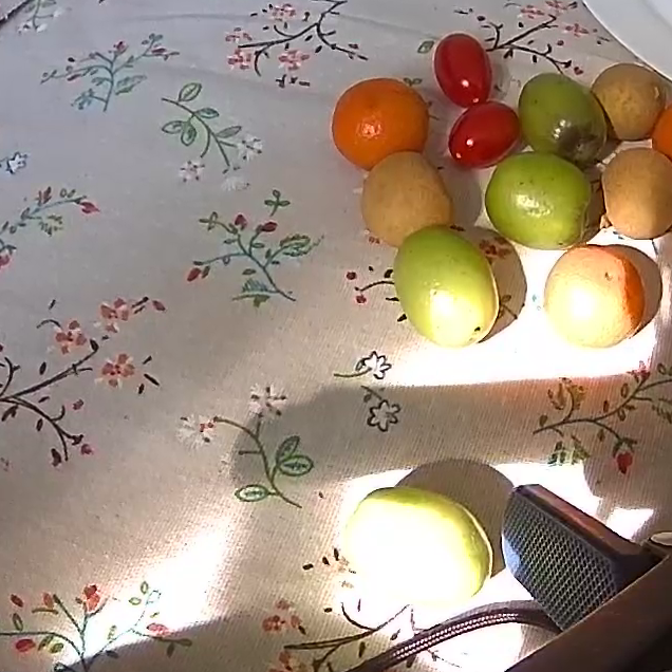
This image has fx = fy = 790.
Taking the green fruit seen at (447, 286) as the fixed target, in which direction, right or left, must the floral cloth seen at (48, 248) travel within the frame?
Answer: right
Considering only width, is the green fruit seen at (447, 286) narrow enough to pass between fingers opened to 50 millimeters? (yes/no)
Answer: yes
